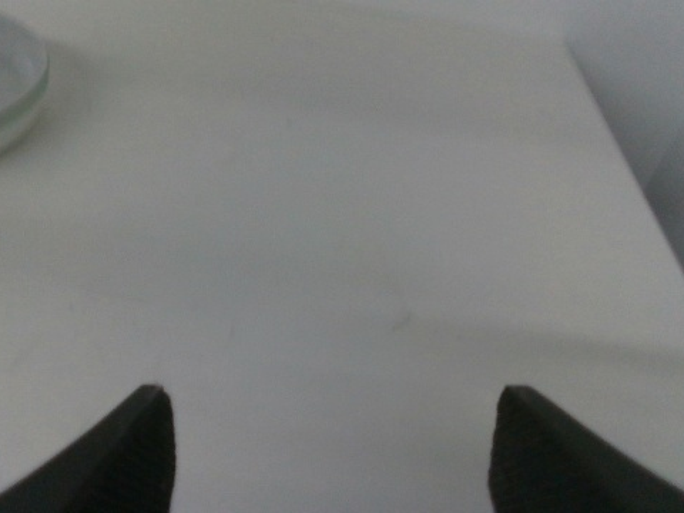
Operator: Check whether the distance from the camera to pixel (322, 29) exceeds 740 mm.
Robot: No.
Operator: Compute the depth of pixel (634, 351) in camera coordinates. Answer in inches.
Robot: 12.6 in.
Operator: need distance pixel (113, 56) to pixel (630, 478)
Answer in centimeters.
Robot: 45.0 cm.
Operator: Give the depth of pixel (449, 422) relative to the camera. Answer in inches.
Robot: 10.7 in.
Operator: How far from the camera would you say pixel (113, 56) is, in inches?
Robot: 17.8 in.
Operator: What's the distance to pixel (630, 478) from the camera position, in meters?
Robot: 0.086 m.
